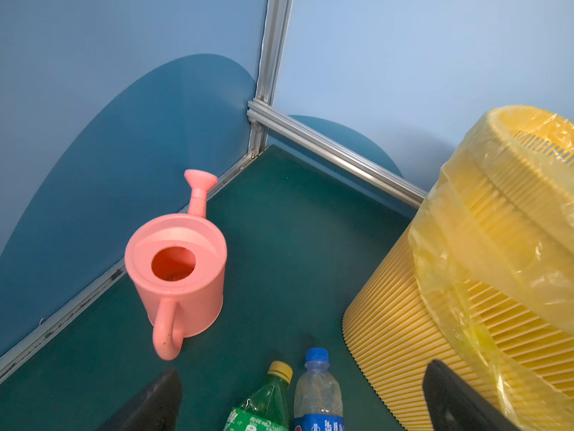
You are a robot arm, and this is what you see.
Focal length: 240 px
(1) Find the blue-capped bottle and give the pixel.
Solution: (318,392)
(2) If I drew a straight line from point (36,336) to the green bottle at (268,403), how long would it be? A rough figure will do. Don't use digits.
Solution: two hundred eighty-six millimetres
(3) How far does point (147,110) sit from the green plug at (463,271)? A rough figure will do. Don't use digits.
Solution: not in frame
